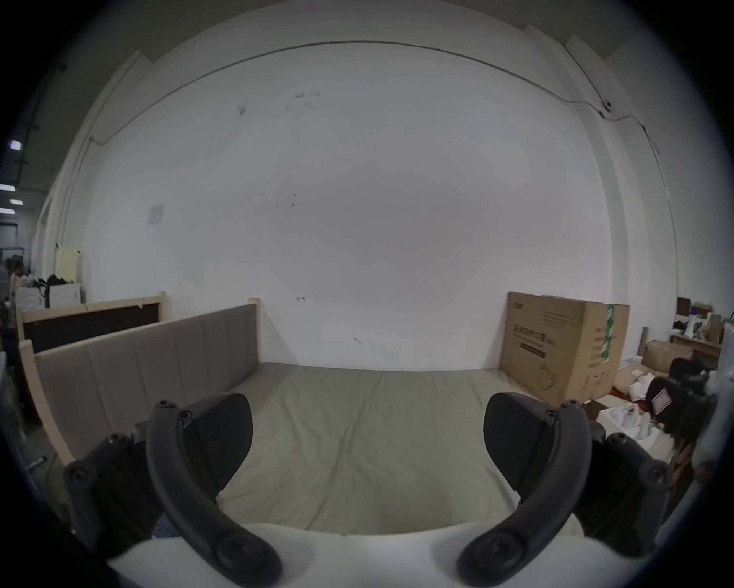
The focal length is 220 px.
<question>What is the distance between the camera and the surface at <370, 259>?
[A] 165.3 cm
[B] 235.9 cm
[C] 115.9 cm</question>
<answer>C</answer>
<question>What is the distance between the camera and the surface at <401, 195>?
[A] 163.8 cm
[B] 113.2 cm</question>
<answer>B</answer>
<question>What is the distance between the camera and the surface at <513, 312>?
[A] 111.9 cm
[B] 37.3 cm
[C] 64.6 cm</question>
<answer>A</answer>
